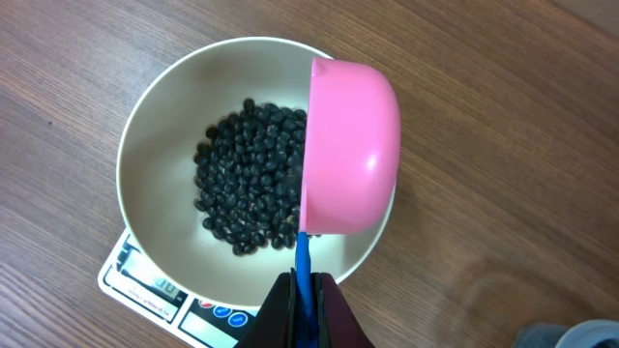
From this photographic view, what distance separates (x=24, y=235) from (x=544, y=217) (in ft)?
1.56

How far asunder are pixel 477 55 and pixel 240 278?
0.32 m

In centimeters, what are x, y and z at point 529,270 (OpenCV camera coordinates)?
(21.0, 9.1, 29.2)

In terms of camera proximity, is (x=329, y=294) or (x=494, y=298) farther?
(x=494, y=298)

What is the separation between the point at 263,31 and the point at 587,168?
352mm

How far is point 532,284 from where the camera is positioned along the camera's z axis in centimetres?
29.0

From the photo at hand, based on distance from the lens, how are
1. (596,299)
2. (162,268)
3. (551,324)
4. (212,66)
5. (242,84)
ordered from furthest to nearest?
1. (596,299)
2. (551,324)
3. (242,84)
4. (212,66)
5. (162,268)

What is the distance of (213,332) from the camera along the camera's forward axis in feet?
0.82

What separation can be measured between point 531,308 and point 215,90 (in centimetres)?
33.6

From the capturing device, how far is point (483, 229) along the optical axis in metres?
0.29

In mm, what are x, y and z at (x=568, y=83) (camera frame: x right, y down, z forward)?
(273, -94, 323)

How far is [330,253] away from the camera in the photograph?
0.23 meters

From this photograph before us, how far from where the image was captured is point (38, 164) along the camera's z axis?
281mm

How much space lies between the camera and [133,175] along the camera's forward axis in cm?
19.2

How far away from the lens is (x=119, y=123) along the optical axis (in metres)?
0.29

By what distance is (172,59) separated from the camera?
304 mm

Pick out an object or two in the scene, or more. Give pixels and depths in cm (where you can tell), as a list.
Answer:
- pink scoop (353, 145)
- grains (247, 188): 24.3 cm

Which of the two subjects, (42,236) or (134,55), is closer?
(42,236)
